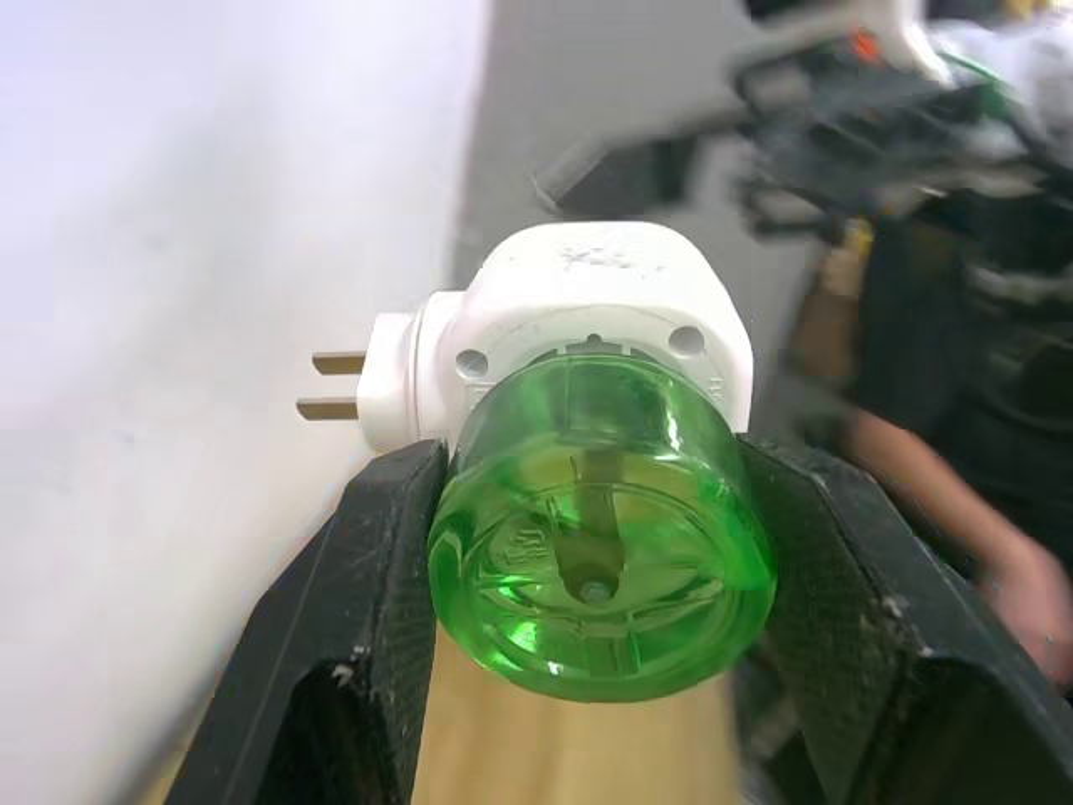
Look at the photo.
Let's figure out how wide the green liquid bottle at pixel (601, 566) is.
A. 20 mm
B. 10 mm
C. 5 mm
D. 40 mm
D
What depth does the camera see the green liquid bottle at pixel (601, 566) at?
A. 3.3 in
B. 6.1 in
A
